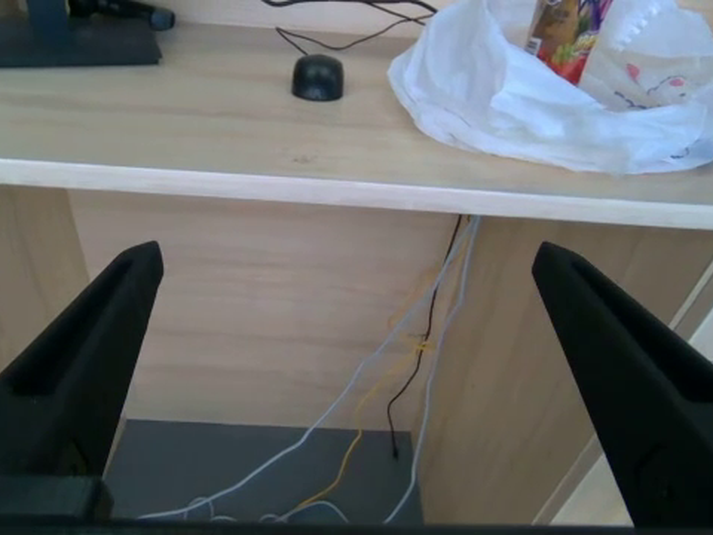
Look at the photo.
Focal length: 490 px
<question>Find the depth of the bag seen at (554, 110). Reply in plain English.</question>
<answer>The bag seen at (554, 110) is at a depth of 32.4 cm.</answer>
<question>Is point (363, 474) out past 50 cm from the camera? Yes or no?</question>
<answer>Yes.</answer>
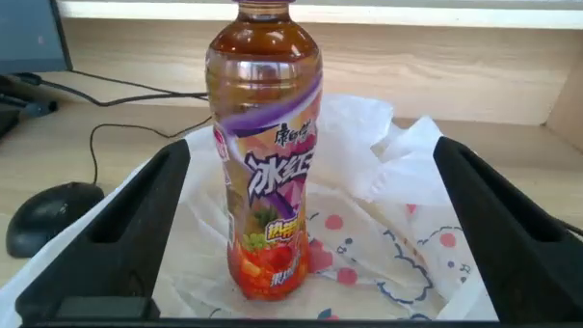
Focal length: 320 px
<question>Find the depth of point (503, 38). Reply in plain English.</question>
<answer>Point (503, 38) is at a depth of 43.7 cm.</answer>
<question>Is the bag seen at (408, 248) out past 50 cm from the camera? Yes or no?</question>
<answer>No.</answer>
